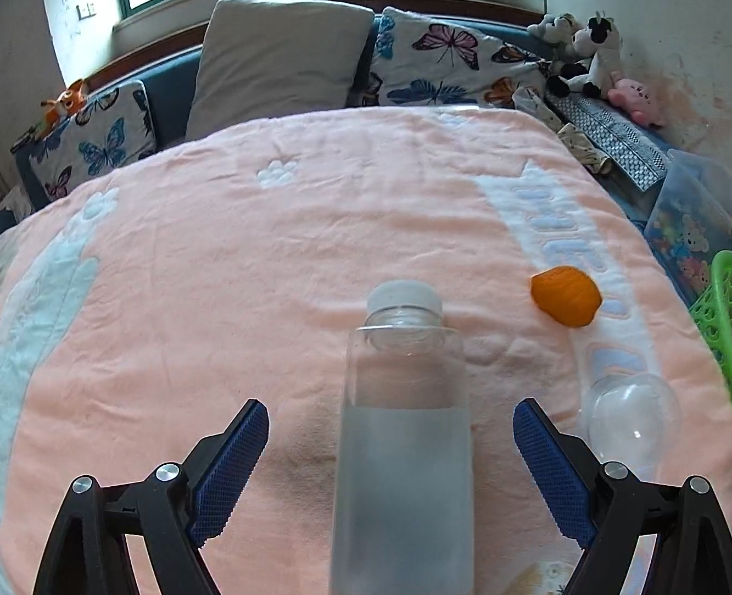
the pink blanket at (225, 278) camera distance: 9 in
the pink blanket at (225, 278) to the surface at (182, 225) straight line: 4 in
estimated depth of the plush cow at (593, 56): 28 in
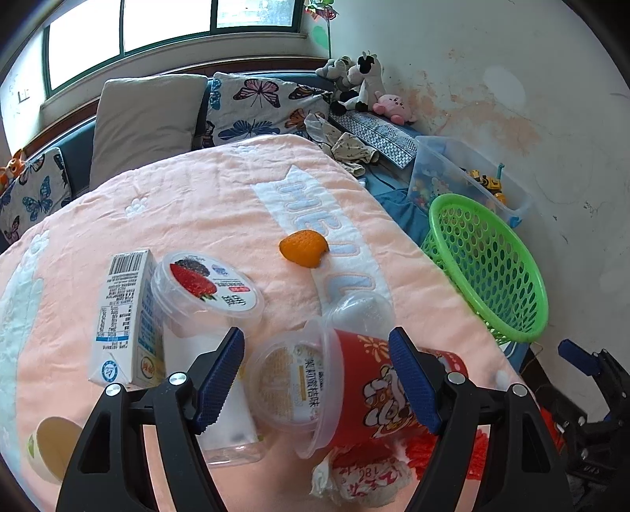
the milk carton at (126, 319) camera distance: 5 in
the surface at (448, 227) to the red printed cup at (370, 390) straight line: 15 in
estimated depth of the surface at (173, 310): 5 in
